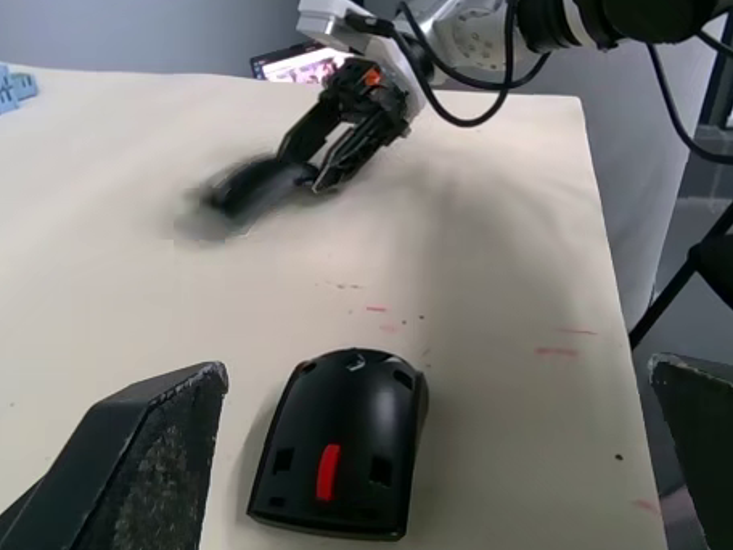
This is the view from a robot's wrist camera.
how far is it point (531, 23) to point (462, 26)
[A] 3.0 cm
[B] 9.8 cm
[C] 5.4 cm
C

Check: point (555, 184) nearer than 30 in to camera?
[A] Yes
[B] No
A

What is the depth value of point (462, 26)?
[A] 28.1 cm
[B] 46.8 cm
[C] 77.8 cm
B

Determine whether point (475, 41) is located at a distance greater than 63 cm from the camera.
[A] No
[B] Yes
A

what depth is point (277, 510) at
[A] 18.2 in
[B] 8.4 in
B

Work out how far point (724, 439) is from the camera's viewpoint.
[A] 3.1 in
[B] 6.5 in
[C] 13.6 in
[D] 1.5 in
A

